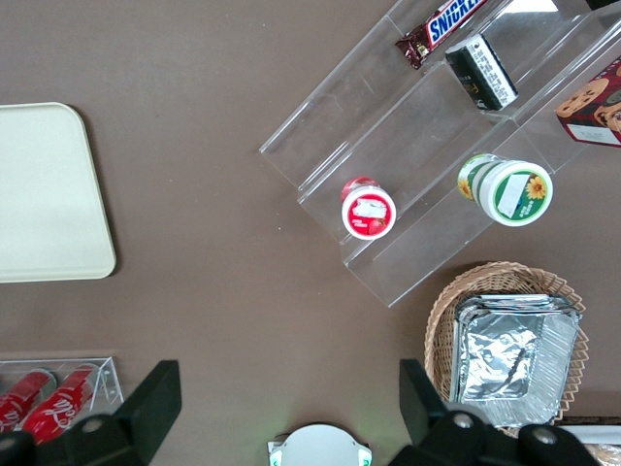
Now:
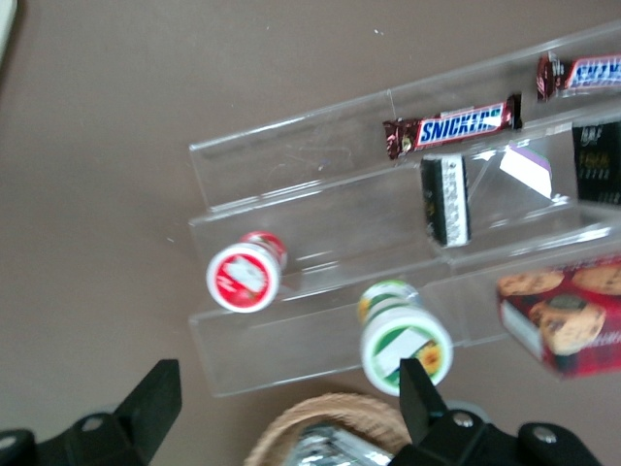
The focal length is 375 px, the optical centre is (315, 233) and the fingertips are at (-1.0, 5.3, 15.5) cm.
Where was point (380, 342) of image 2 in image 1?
[495, 196]
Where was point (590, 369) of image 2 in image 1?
out of view
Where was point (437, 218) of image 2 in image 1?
[483, 92]
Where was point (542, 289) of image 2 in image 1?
[596, 94]
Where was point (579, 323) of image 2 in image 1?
out of view
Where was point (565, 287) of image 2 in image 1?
[614, 83]
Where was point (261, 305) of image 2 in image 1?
[391, 224]
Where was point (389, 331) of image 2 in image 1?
[498, 186]
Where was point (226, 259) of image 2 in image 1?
[351, 206]
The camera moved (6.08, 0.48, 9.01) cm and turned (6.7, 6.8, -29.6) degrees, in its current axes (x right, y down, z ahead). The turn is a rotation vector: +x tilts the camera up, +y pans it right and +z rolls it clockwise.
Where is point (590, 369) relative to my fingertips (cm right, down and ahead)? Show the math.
Match in image 1: out of view, so can't triangulate
Estimated depth ≈ 23.2 cm
Right of the camera ≈ 17.3 cm
Down from the camera ≈ 8.5 cm
Offset = (right, down, depth) - fingertips = (17.3, 8.5, 23.2) - (-1.0, 5.3, 15.5) = (18.3, 3.2, 7.7) cm
Between the fingers? no
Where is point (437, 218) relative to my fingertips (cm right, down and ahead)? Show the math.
Match in image 1: (483, 92)
Lens distortion: small, but the parallax is too slight for a reliable depth
Estimated depth ≈ 31.9 cm
Right of the camera = (x - centre x) * depth / focal length = (437 - 315) * 31.9 / 375 = 10.4 cm
Down from the camera = (y - centre y) * depth / focal length = (218 - 233) * 31.9 / 375 = -1.3 cm
Offset = (right, down, depth) - fingertips = (10.4, -1.3, 31.9) - (-1.0, 5.3, 15.5) = (11.4, -6.6, 16.4) cm
Between the fingers? no
